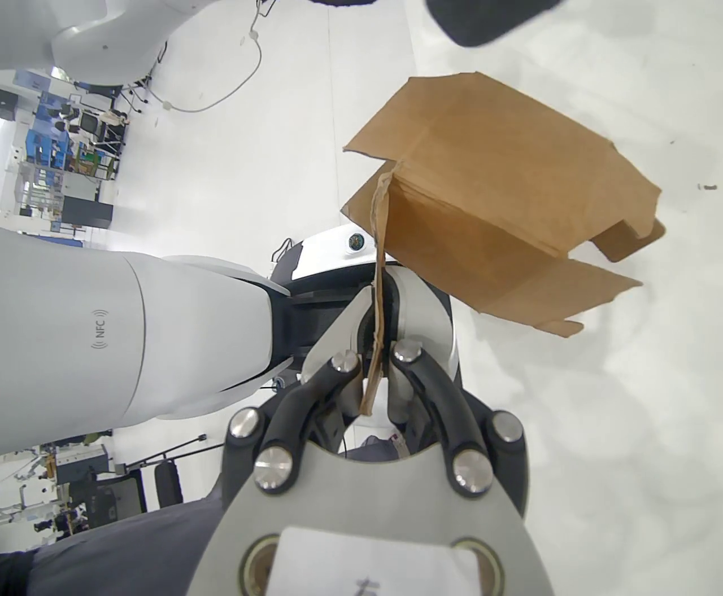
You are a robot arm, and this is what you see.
(1) What's the depth to the spot at (433, 418) (inches)? Leave out the unit.
Solution: 2.8
(2) Out of the spot at (643, 358) and the spot at (221, 373), which is closer in?
Solution: spot at (643, 358)
(3) Can you tell how far the spot at (205, 276) is from the camera (inches)? Leave out the unit.
Solution: 14.1
